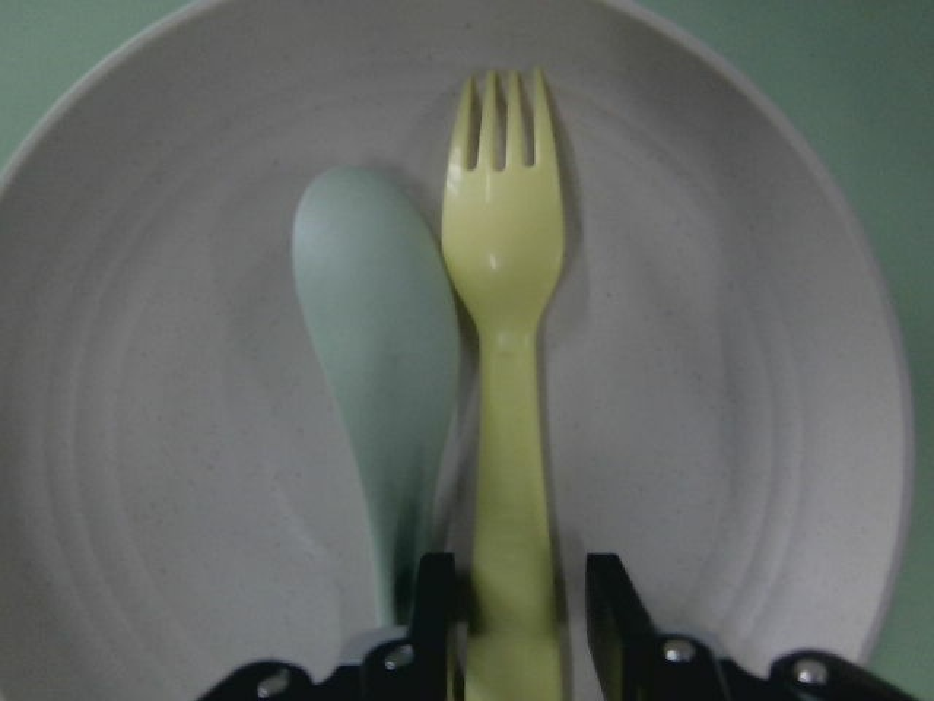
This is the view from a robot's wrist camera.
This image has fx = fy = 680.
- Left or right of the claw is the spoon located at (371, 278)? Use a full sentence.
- Relative to the end effector, the spoon located at (371, 278) falls on the left.
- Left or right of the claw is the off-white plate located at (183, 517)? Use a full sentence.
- Relative to the end effector, the off-white plate located at (183, 517) falls on the left.
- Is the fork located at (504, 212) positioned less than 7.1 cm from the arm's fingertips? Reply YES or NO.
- NO
